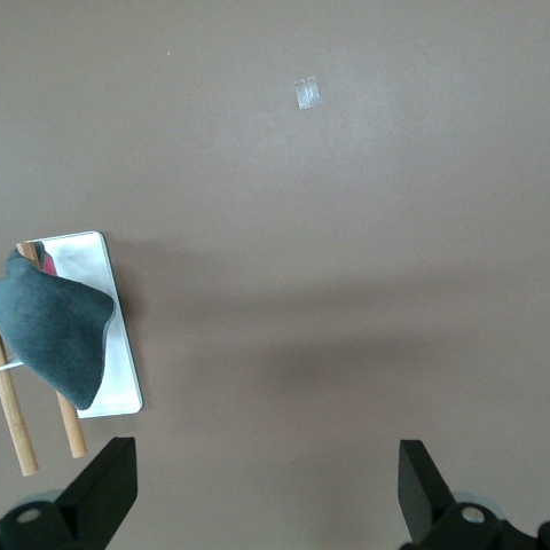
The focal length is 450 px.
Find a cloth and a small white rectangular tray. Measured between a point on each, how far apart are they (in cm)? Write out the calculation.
Cloth: pixel (54, 320), depth ≈ 42.9 cm
Small white rectangular tray: pixel (79, 254), depth ≈ 54.7 cm
Gap across the image ≈ 7.8 cm
Depth gap = 54.7 - 42.9 = 11.8 cm
Total distance = √(gap across the image² + depth gap²) = √(7.8² + 11.8²) = 14.1 cm
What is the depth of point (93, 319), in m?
0.477
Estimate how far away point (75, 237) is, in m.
0.543
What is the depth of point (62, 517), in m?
0.104
